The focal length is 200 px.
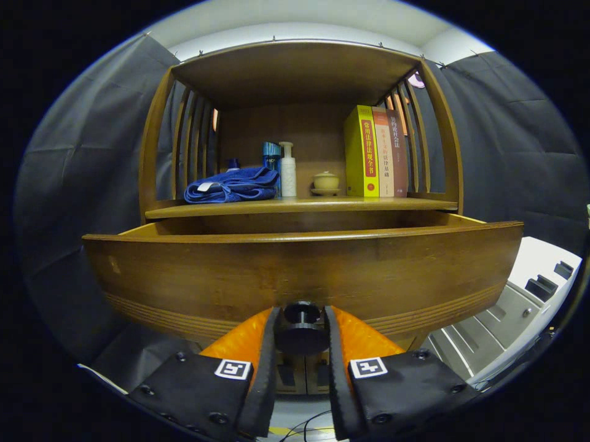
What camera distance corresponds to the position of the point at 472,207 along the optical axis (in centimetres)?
84.4

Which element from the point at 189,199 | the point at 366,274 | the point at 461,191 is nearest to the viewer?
the point at 366,274

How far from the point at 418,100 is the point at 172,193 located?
4.445 ft

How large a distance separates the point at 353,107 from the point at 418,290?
679 mm

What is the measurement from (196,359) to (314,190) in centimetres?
54.1

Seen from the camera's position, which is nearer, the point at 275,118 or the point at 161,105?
the point at 161,105

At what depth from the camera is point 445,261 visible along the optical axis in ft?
0.460

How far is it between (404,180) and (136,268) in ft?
1.788

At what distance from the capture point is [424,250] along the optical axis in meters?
0.139

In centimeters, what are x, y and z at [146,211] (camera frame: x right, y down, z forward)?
(-26.9, -2.3, 29.2)

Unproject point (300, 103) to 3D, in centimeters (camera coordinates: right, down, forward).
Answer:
(1.4, -46.1, 57.5)

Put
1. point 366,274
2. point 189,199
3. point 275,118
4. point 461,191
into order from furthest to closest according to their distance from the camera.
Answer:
point 275,118 > point 189,199 > point 461,191 > point 366,274

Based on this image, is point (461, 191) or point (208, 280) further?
point (461, 191)

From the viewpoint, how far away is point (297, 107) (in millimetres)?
577

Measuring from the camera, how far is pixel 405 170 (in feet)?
1.425

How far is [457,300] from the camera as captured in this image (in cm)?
14.6

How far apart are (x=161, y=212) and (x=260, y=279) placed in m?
0.258

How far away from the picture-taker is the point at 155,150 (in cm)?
28.9

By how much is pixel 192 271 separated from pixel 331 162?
1.839 feet

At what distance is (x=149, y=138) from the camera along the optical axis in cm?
25.8

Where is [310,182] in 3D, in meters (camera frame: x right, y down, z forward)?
(0.046, -0.137, 0.615)

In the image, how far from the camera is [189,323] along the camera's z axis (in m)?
0.157

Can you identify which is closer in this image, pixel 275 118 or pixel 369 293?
pixel 369 293
